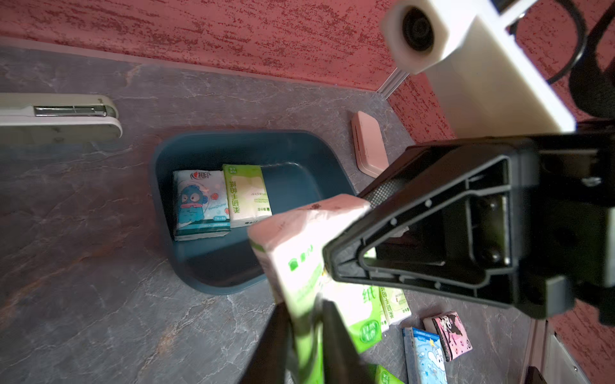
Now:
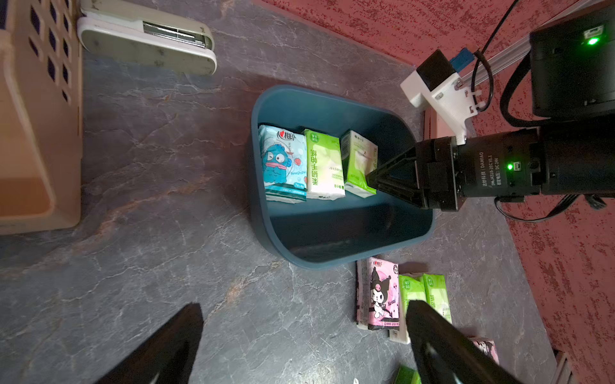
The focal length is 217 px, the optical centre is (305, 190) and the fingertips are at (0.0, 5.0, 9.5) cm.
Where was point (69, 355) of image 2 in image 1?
out of view
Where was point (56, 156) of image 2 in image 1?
out of view
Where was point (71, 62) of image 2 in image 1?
out of view
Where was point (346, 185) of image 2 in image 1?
[271, 205]
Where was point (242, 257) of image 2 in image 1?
[172, 303]
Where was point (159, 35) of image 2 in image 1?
[53, 114]
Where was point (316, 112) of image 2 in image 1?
[234, 147]
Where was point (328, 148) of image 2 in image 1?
[249, 176]
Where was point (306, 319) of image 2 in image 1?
[253, 346]
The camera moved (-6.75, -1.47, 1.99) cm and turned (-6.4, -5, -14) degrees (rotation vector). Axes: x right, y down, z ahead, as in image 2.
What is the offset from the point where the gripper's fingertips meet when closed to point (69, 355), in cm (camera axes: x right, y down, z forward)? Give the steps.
In image 1: out of view, so can't triangulate
Estimated depth ≈ 14.0 cm
Right of the camera ≈ -15.3 cm
Down from the camera ≈ 10.1 cm
From the fingertips = (right, down, depth) − fingertips = (-15.3, 10.1, 14.0) − (0.0, 5.0, 9.5) = (-15.3, 5.1, 4.5) cm
Is that point where the fingertips would close? no
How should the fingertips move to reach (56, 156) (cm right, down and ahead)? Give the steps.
In image 1: out of view, so can't triangulate
Estimated depth ≈ 12.5 cm
Right of the camera = (x − centre x) × depth ÷ focal length = (56 − 305) × 12.5 ÷ 217 = -14.3 cm
Down from the camera = (y − centre y) × depth ÷ focal length = (156 − 190) × 12.5 ÷ 217 = -2.0 cm
From the fingertips = (right, down, depth) − fingertips = (-14.3, -2.0, 12.5) − (0.0, 5.0, 9.5) = (-14.3, -7.0, 3.0) cm
Is that point where the fingertips would close? no
